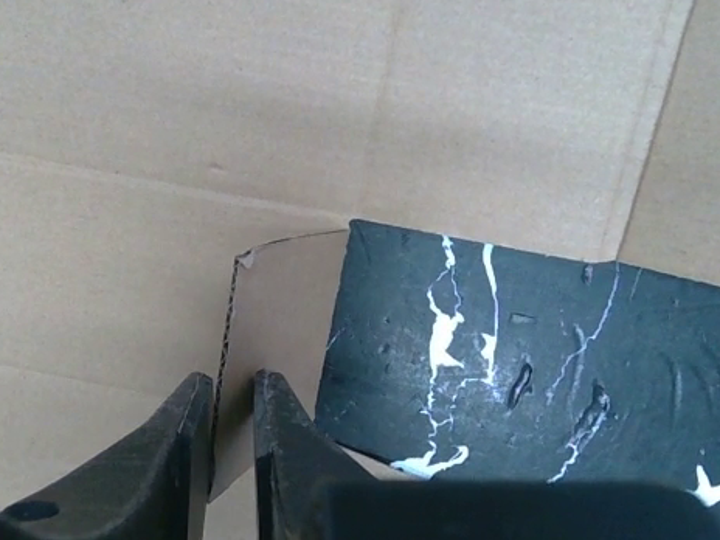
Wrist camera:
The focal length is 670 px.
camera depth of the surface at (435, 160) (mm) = 176
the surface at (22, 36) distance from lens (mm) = 165
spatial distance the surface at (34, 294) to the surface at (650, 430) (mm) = 174
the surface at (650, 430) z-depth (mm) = 192
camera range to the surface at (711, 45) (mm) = 174
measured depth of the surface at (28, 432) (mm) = 186
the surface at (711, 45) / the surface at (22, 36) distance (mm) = 169
